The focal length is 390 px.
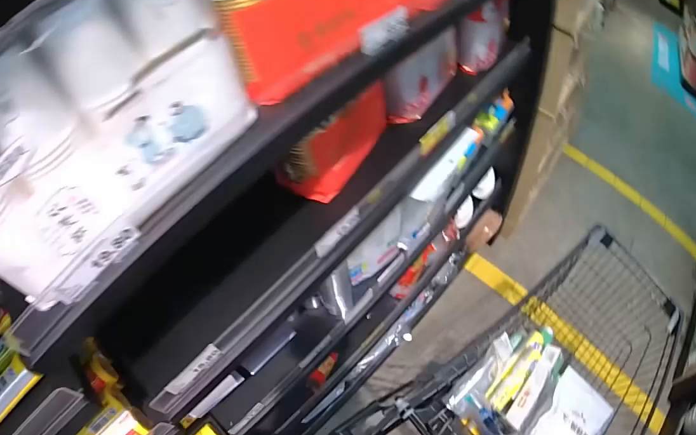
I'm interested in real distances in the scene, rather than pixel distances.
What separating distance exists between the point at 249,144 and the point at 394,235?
0.530 m

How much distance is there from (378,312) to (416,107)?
0.588 meters

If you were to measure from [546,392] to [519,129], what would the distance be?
30.77 inches

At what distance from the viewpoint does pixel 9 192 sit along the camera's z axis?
0.202 meters

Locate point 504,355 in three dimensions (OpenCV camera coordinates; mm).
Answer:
(410, 321, 886)

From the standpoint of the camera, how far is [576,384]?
744mm

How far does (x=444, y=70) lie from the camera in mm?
792

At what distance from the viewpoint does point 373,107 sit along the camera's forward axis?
2.198ft

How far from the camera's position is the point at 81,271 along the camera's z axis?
0.266 meters

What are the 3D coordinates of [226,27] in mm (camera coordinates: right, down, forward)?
(-95, -171, 304)

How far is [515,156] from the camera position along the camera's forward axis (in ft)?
4.194

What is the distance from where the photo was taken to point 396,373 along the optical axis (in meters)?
1.404

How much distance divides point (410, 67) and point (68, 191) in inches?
24.58

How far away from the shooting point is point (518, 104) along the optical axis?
1086mm

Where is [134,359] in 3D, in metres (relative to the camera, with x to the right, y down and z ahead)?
(-0.332, 0.219, 0.519)

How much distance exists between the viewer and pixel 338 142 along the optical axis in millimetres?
596
